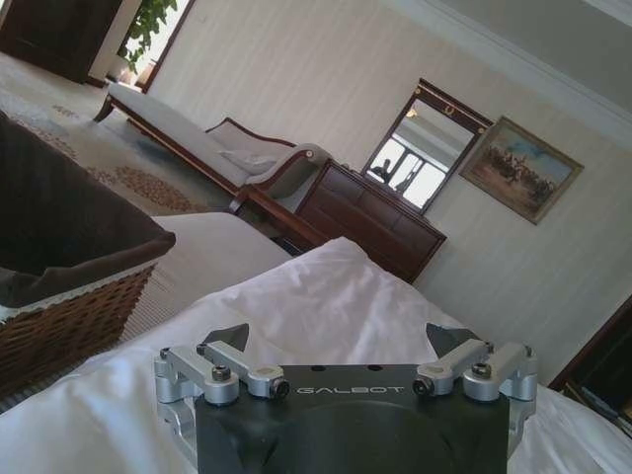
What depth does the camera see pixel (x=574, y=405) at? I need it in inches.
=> About 58 inches.
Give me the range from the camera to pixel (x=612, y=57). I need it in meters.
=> I'd estimate 2.60 meters.
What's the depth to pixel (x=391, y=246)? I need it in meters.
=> It's about 3.13 meters away.
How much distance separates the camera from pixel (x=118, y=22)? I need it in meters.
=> I'd estimate 4.21 meters.
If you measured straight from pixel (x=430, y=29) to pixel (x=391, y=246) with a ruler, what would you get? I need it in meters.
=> Around 1.93 meters.
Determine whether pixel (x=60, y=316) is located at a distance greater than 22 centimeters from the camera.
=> Yes.
